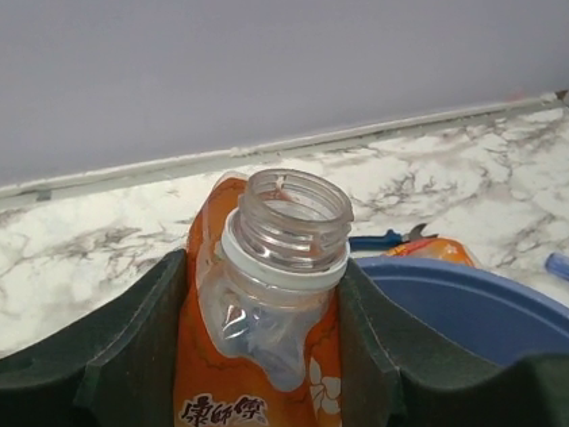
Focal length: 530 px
<question>Which one is farther, camera-wise: the point at <454, 38> or the point at <472, 370>?</question>
<answer>The point at <454, 38>.</answer>
<question>Which one is farther, camera-wise: the point at <537, 218> or the point at <433, 264>?</question>
<answer>The point at <537, 218>.</answer>
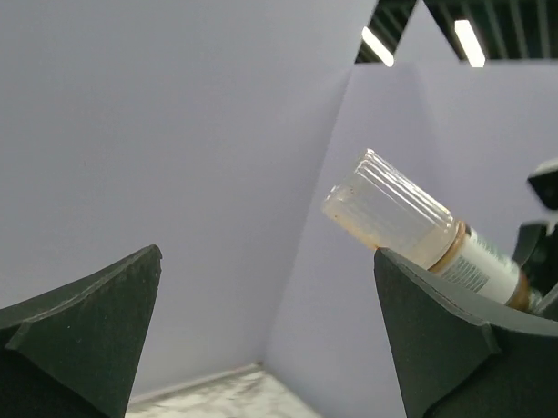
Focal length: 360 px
<question>Which one is farther, camera-wise: the point at <446, 18> or the point at <311, 362>?</question>
<answer>The point at <446, 18>.</answer>
<question>Which one is farther, camera-wise: the point at <339, 24> or the point at <249, 65>?</question>
<answer>The point at <339, 24>.</answer>
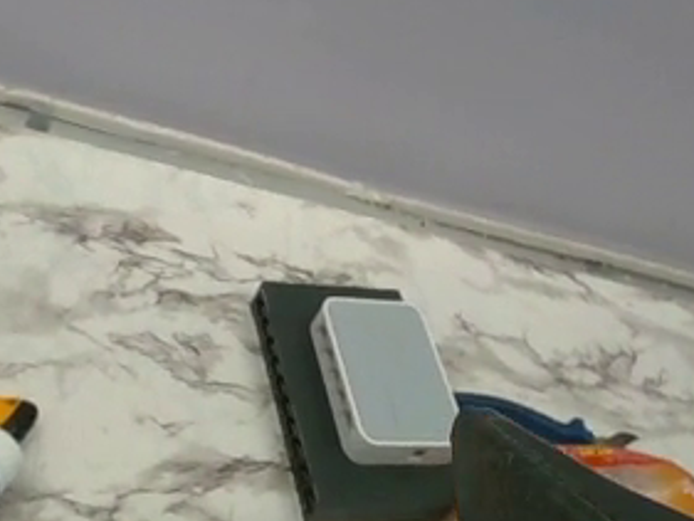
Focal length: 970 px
<question>Which one is farther, camera-wise: the point at <522, 386> or the point at <3, 386>?</question>
<answer>The point at <522, 386>.</answer>
